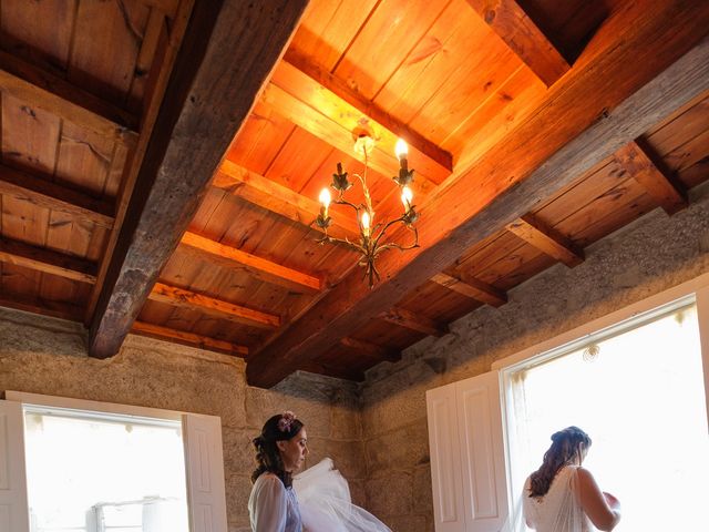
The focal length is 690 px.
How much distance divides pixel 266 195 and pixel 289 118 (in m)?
0.65

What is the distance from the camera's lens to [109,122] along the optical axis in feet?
9.68

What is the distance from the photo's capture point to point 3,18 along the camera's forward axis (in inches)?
102

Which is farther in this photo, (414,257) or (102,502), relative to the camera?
(102,502)

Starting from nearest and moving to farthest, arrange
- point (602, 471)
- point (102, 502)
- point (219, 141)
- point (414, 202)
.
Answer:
point (219, 141) → point (414, 202) → point (602, 471) → point (102, 502)

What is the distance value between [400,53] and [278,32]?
870 mm

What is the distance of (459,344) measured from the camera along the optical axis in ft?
17.6

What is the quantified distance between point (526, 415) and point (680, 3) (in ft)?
9.72

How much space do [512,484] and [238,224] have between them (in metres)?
2.43

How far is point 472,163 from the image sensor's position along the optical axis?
3.46 metres

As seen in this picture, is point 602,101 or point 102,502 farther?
point 102,502

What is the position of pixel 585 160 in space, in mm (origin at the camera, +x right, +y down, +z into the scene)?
(1042, -477, 3119)

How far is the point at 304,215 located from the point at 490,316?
198 centimetres

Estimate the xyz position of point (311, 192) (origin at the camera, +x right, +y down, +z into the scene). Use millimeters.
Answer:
(-232, -401, 3760)

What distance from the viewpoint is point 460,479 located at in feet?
15.7

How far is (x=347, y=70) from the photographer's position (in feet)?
10.0

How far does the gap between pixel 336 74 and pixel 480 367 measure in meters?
2.79

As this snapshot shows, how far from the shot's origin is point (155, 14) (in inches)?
102

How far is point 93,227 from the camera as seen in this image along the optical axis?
4.04 meters

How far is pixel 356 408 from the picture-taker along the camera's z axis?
6242 mm

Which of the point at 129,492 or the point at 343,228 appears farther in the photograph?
the point at 129,492

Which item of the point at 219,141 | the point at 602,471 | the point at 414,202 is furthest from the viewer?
the point at 602,471

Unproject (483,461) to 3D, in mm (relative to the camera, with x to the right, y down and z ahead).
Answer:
(872, 1320, 4668)
